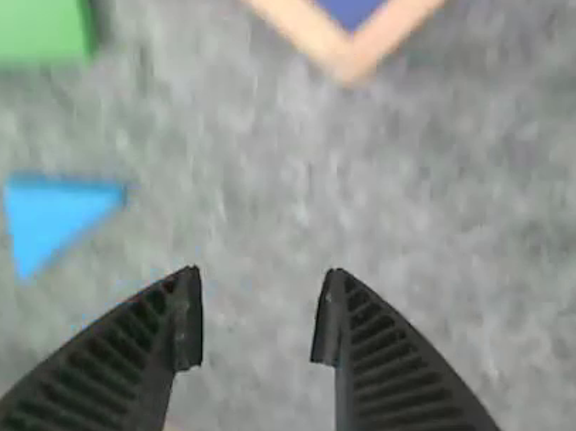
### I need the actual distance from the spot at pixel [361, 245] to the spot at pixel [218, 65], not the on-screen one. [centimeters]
about 7.4 cm

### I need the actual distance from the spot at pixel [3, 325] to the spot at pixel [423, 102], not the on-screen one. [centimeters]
about 15.9 cm

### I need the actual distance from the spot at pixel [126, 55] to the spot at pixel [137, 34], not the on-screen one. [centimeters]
about 0.7 cm

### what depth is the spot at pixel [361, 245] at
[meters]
about 0.207 m

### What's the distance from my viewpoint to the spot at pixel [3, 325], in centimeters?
about 22.1 cm

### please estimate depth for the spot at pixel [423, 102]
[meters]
about 0.181 m

